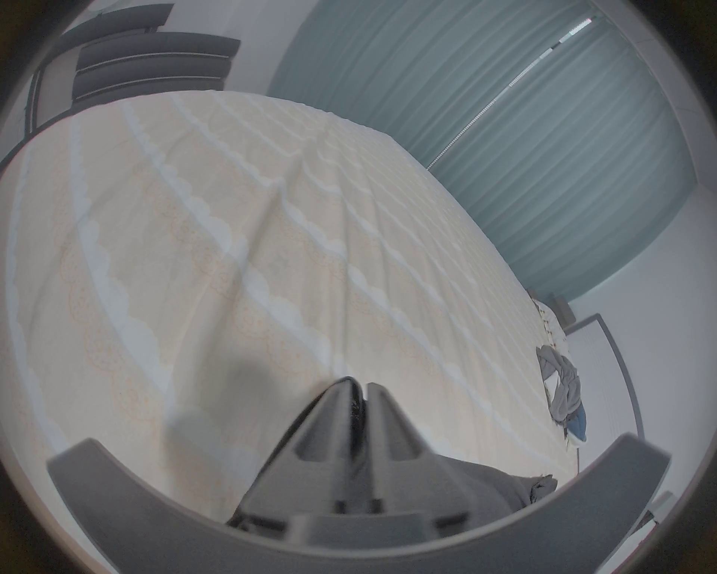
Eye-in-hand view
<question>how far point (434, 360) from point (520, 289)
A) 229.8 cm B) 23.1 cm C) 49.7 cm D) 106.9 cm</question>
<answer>D</answer>
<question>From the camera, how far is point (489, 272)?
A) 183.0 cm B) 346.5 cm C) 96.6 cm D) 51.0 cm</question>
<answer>D</answer>
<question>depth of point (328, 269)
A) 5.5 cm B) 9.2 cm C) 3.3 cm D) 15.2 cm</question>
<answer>D</answer>
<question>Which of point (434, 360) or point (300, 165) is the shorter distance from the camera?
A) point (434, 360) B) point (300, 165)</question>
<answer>A</answer>
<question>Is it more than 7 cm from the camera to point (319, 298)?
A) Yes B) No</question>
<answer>A</answer>
